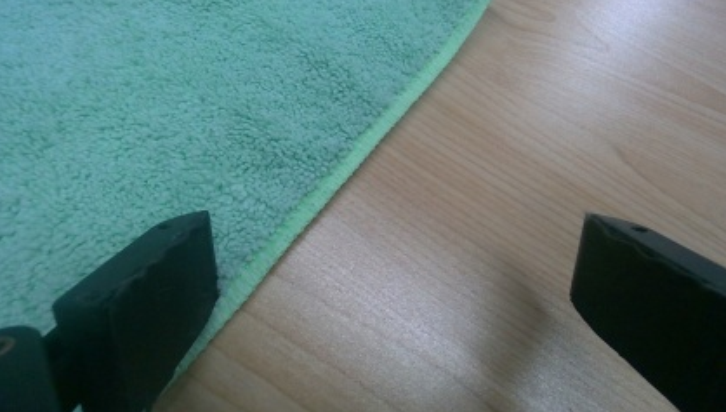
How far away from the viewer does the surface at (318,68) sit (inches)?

4.7 in

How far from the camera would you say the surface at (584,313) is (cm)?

8.5 cm

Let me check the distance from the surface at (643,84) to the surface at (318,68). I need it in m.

0.129 m

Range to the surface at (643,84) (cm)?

15.0 cm

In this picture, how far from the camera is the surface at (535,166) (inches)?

5.0 in

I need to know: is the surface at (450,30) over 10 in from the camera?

no

